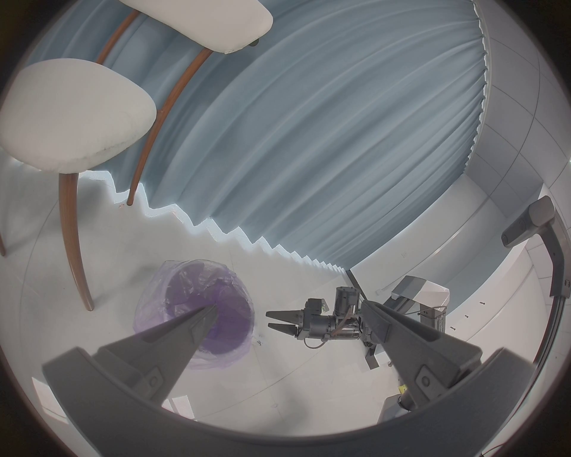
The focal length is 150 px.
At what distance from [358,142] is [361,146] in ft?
0.087

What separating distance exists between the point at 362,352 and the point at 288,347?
106.9 centimetres

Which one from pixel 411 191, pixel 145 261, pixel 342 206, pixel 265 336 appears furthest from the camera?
pixel 411 191

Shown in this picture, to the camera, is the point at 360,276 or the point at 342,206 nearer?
the point at 342,206

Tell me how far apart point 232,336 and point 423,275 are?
284.2 centimetres

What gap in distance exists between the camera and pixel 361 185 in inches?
36.51

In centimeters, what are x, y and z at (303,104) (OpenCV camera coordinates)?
(5.9, -41.7, 42.9)

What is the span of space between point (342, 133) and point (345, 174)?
0.823 feet

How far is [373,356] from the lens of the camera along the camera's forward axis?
3.501 feet

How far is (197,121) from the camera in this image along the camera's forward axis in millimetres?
365

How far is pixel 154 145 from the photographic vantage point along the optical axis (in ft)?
1.427

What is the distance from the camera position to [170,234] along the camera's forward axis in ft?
1.836

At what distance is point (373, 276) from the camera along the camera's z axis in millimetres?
2236

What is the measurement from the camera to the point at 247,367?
0.434m

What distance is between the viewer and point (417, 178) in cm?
111.7

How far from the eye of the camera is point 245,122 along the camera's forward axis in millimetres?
478

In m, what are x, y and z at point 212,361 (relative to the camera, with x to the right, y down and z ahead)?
(-0.138, 0.252, 0.217)

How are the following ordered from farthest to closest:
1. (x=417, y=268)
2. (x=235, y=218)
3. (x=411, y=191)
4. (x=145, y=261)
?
(x=417, y=268), (x=411, y=191), (x=235, y=218), (x=145, y=261)

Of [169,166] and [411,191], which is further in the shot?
[411,191]

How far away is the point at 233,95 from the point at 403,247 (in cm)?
279.4

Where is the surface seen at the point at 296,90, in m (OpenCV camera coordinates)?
(0.037, -0.476, 0.416)

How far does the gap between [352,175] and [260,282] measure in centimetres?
81.9

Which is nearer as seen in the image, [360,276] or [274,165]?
[274,165]
